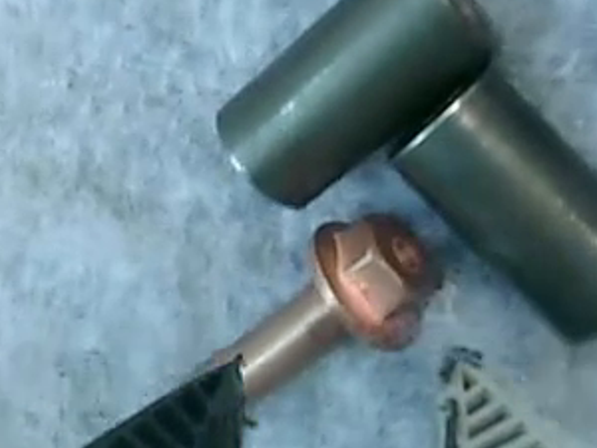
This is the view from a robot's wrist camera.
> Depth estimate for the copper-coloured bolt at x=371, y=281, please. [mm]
about 117 mm
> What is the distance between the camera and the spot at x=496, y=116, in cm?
about 10.9 cm
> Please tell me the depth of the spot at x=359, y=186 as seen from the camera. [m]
about 0.128 m
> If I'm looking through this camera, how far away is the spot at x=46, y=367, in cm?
about 15.8 cm
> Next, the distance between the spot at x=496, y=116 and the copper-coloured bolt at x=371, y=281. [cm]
about 2.6 cm
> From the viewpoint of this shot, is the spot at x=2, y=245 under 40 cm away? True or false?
true
